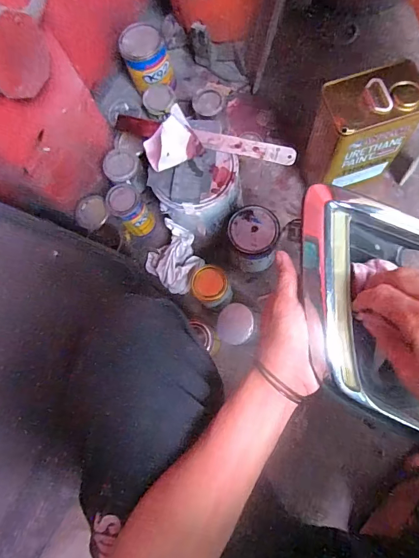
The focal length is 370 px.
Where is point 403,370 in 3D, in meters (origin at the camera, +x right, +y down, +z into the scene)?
(0.158, 0.074, 0.288)

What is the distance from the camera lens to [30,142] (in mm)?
653

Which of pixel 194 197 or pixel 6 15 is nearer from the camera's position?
pixel 6 15

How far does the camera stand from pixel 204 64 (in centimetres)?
97.7

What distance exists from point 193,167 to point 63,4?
0.48 meters

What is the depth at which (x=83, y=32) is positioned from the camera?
85.7 cm

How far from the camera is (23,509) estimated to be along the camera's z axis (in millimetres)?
730

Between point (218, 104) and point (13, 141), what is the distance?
434mm

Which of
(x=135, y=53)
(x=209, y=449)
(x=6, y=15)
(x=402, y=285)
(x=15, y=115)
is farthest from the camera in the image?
(x=135, y=53)

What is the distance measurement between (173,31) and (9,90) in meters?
0.62

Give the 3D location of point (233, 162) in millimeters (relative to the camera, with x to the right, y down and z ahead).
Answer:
(46, -212, 674)

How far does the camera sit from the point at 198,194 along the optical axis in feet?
2.13

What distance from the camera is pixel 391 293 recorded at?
0.30 meters

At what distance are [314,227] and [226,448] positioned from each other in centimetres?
22.9

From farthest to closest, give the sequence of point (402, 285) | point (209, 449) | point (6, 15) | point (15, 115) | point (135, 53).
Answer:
point (135, 53)
point (15, 115)
point (6, 15)
point (209, 449)
point (402, 285)

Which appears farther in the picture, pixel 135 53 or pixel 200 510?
pixel 135 53

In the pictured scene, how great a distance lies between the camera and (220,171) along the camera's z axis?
0.67 metres

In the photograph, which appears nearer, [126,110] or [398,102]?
[398,102]

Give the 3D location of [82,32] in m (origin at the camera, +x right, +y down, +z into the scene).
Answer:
(-0.284, -0.554, 0.857)

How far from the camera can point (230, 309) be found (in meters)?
0.72

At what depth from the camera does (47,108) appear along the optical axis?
0.66 meters

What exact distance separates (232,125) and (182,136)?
385mm

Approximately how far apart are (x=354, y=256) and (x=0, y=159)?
56.4cm
